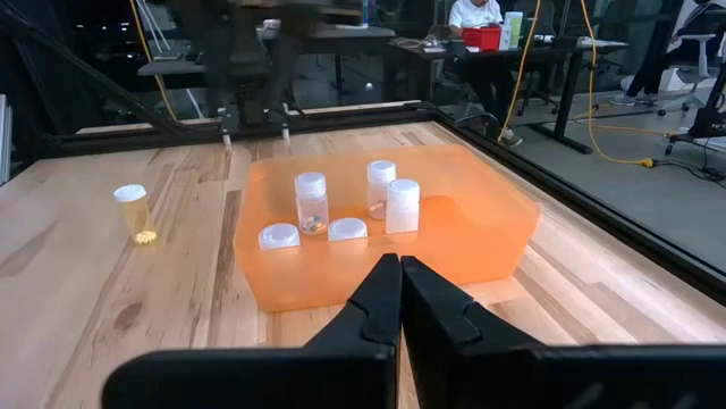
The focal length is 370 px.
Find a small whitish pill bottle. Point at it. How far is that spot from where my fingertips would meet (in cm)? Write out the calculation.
Where the fingertips would meet: at (403, 268), depth ≈ 10.9 cm
Small whitish pill bottle: at (311, 191), depth ≈ 36.5 cm
Forward = object depth - fingertip depth = 36.5 - 10.9 = 25.6 cm
Right of the fingertips ≈ -6.7 cm
Down from the fingertips ≈ -3.3 cm
Straight-line distance = sqrt(forward^2 + right^2 + down^2) = sqrt(25.6^2 + (-6.7)^2 + (-3.3)^2) = 26.7 cm
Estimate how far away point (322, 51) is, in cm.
125.8
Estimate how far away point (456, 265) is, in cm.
31.5
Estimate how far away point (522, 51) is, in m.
2.603
